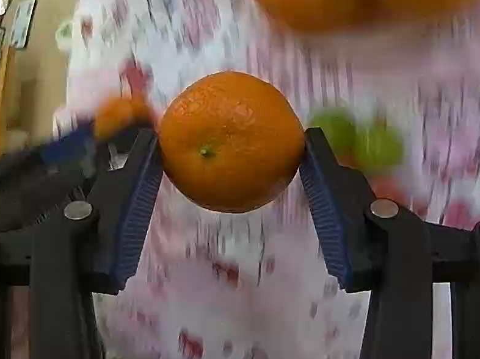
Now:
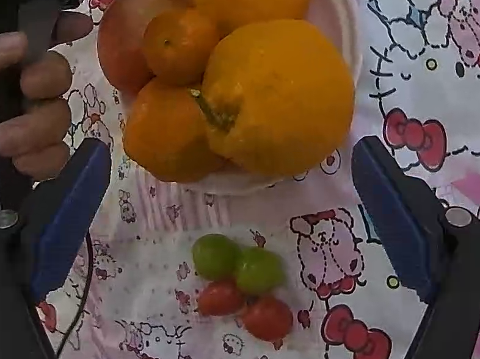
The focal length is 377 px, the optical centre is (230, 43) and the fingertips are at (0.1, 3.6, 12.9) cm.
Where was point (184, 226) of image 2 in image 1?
[298, 101]
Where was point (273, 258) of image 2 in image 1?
[397, 130]
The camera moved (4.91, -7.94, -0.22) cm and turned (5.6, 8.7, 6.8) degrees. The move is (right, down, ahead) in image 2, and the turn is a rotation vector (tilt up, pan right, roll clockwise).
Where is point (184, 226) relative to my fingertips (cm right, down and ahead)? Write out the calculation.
Same point in image 1: (298, 101)
Lens distortion: too large to triangulate
Estimated depth ≈ 26.4 cm
Right of the camera ≈ -3.5 cm
Down from the camera ≈ 14.1 cm
Offset = (right, down, depth) − fingertips = (-3.5, 14.1, 26.4) − (0.1, 3.6, 12.9) = (-3.6, 10.5, 13.5) cm
Between the fingers? no
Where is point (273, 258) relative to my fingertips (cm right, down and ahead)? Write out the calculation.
Same point in image 1: (397, 130)
Lens distortion: too large to triangulate
Estimated depth ≈ 22.1 cm
Right of the camera ≈ 2.9 cm
Down from the camera ≈ 14.4 cm
Offset = (right, down, depth) − fingertips = (2.9, 14.4, 22.1) − (0.1, 3.6, 12.9) = (2.8, 10.8, 9.2) cm
Between the fingers? no
